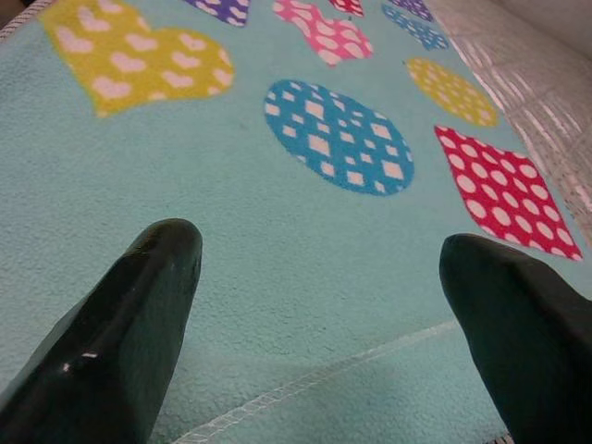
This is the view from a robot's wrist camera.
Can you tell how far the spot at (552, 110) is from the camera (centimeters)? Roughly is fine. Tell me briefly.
65 centimetres, roughly.
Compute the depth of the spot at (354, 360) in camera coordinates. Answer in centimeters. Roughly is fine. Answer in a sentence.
The spot at (354, 360) sits about 16 centimetres away.
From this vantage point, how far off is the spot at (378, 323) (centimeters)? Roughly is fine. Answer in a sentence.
The depth is 18 centimetres.
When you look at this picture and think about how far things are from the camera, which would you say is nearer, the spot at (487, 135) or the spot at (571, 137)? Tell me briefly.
The spot at (487, 135), by the look of it.
